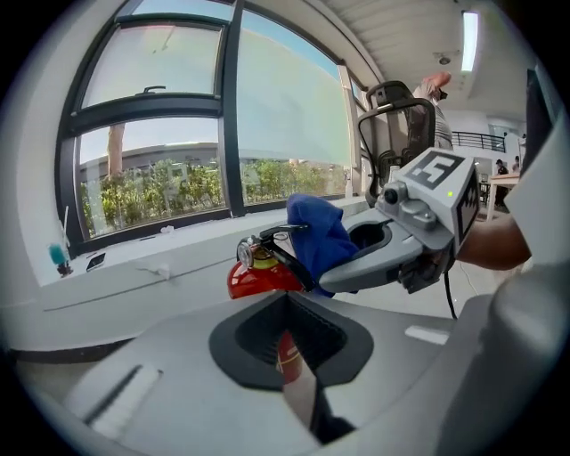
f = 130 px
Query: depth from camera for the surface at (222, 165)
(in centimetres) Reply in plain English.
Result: The range from the camera to the surface at (222, 165) is 68.2 cm.
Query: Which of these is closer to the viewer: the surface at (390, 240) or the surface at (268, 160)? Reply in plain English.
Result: Of the surface at (390, 240) and the surface at (268, 160), the one in front from the camera's view is the surface at (390, 240).
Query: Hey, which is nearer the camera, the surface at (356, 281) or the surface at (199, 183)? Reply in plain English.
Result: Measured from the camera, the closer of the surface at (356, 281) and the surface at (199, 183) is the surface at (356, 281).
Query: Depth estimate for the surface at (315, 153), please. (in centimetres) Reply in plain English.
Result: By my estimate, the surface at (315, 153) is 117.4 cm from the camera.
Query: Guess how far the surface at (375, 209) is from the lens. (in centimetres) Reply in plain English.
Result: The surface at (375, 209) sits 15.3 cm from the camera.
